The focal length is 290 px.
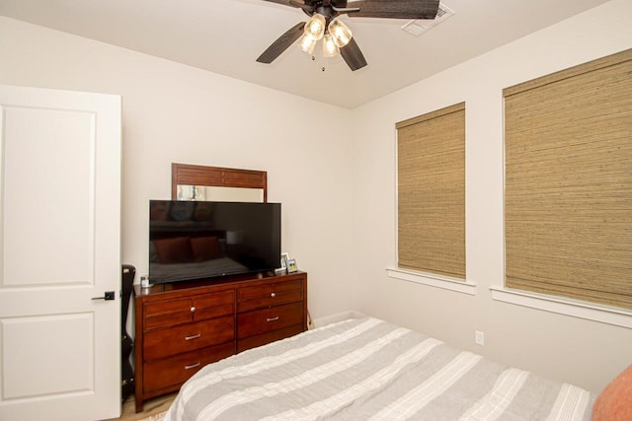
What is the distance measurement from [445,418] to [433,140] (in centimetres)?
254

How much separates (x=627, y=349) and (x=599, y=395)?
4.09 ft

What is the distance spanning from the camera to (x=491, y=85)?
8.25 feet

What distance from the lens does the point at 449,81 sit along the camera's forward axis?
2.83 metres

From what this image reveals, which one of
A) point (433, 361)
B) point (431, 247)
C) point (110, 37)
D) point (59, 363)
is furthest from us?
point (431, 247)

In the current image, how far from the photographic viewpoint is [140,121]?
2.58 m

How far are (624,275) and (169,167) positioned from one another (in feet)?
11.8

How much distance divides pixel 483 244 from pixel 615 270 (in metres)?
0.83

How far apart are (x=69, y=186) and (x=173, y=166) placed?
826 millimetres

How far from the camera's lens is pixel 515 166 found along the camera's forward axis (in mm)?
2369

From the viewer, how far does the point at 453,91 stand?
280cm

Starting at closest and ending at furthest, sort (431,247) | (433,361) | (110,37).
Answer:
(433,361)
(110,37)
(431,247)

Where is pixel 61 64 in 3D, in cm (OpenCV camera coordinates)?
(-203, -116, 229)

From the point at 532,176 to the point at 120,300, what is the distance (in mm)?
3332

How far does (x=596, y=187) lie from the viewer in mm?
1978

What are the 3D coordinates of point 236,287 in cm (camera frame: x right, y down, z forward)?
(-72, 70, 259)

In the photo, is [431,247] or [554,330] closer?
[554,330]

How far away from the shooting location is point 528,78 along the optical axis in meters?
2.29

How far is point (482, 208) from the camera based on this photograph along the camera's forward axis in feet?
8.45

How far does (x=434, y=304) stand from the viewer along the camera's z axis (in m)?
2.94

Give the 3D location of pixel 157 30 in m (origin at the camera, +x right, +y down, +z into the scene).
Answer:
(-1.24, -1.41, 2.24)

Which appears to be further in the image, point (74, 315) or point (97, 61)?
point (97, 61)

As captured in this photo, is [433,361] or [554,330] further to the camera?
[554,330]
